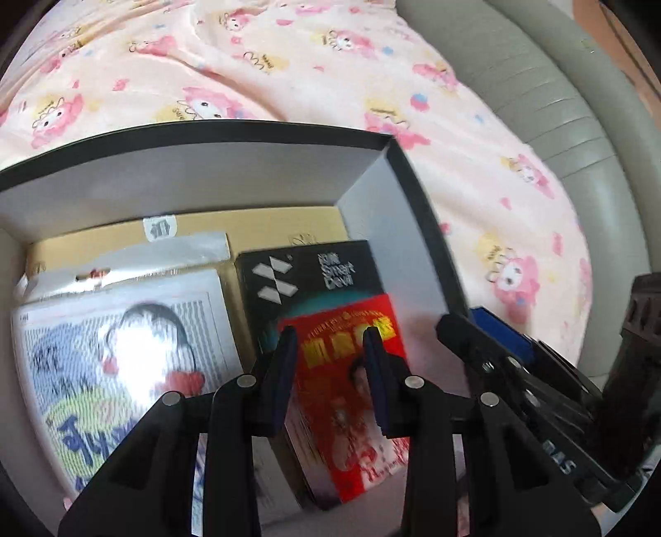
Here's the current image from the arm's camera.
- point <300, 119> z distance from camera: 21 centimetres.
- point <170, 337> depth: 10 centimetres.
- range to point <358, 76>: 26 centimetres.
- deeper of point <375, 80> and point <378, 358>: Point <375, 80>.
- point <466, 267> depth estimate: 20 centimetres.
